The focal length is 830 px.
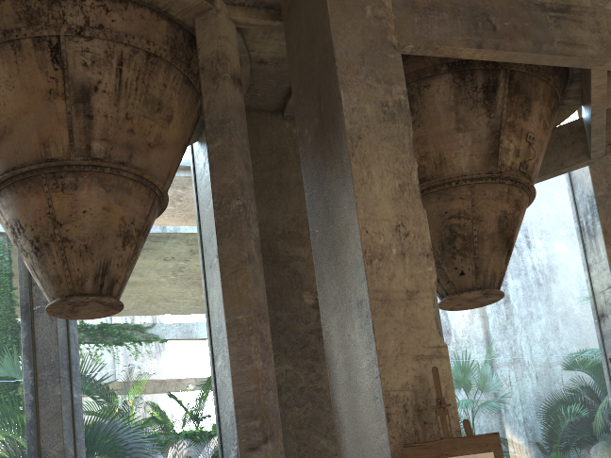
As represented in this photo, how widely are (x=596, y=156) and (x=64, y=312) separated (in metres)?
7.53

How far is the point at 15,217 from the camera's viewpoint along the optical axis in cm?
865

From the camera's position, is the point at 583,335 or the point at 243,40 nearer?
the point at 243,40

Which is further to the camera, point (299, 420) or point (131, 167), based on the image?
point (299, 420)

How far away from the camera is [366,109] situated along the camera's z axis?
7.23 meters

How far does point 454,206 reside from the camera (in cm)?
1008

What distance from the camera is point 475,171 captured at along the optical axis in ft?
32.9

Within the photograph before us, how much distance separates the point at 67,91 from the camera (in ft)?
27.6

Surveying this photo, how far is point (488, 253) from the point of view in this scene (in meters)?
10.1

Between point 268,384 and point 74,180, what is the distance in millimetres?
2892

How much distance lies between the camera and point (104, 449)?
39.4 m

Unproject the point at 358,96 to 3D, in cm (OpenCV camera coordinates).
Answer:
(44, -108, 726)

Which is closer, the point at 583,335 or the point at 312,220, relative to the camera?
the point at 312,220

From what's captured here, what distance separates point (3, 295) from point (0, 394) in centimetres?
534

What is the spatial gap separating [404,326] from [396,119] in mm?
1831

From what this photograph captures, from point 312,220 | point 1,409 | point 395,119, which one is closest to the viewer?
point 395,119

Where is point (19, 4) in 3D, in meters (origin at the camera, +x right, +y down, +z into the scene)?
(-2.74, -2.11, 8.33)

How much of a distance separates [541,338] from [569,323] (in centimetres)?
425

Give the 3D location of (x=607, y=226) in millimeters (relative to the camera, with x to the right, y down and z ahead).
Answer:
(5122, -10, 14439)

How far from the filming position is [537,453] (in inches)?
2061

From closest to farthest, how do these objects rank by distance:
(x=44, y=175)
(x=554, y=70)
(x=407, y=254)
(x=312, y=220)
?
(x=407, y=254)
(x=312, y=220)
(x=44, y=175)
(x=554, y=70)

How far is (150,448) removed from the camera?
38.5 metres

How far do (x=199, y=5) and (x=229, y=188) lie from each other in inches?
77.5
